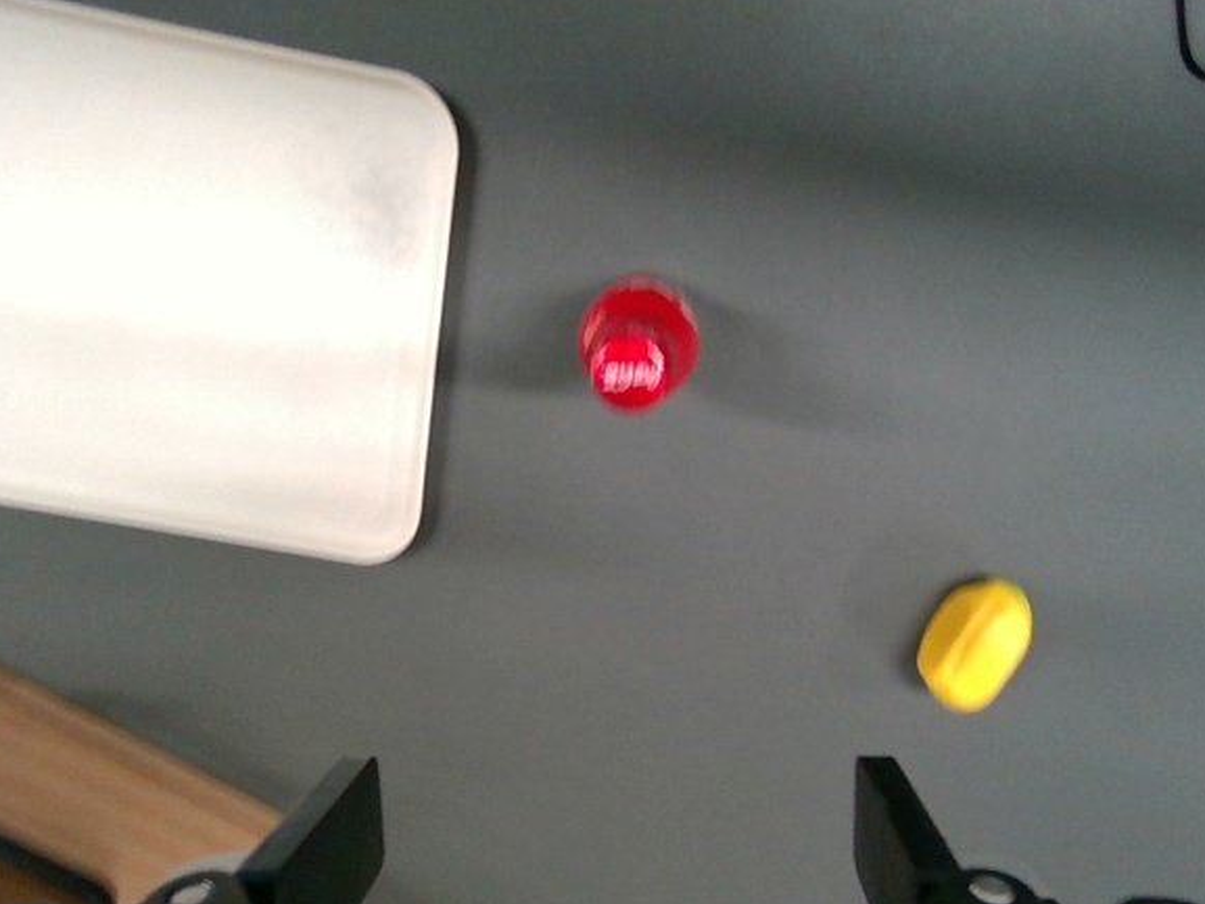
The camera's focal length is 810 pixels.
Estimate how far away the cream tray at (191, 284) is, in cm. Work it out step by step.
Real span ≈ 27.1 cm
Edges: (173, 532), (224, 38)
Apparent span = √((224 − 173)² + (532 − 38)²) = 497 px
Distance = focal length × real span ÷ apparent span = 810 × 27.1 ÷ 497 = 44.2 cm
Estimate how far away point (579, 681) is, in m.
0.512
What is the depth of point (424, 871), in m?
0.555
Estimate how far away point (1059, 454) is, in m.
0.472
